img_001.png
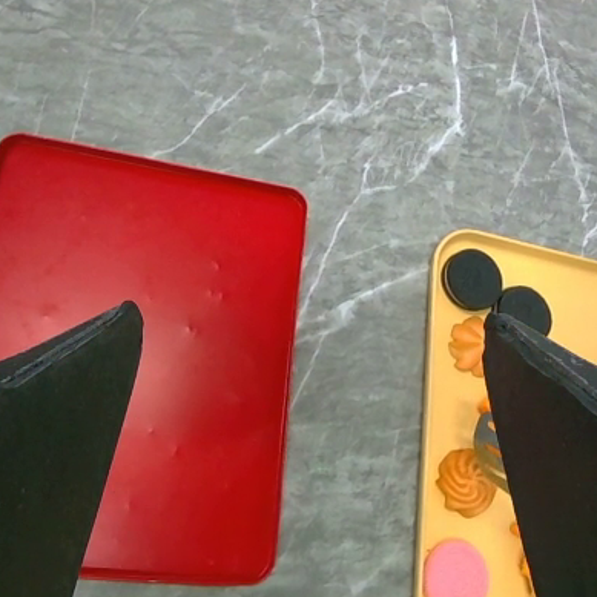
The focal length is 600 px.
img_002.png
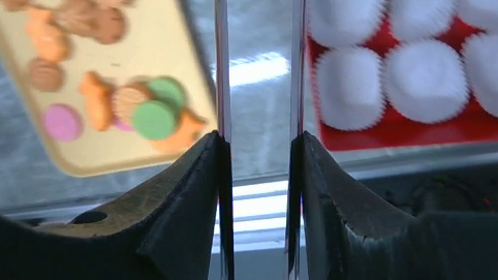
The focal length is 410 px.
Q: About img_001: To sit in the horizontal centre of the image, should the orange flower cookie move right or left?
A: left
